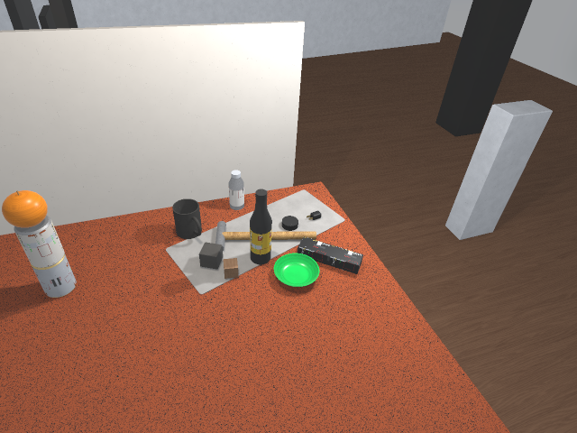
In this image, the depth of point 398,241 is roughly 229.6 cm.
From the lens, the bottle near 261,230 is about 104.9 cm away.
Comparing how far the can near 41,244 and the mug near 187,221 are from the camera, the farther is the mug.
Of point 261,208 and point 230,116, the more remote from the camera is point 230,116.
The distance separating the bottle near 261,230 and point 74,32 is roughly 82.3 cm.
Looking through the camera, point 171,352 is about 90.3 cm away.
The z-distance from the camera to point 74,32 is 117.9 cm.
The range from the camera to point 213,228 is 124.0 cm.
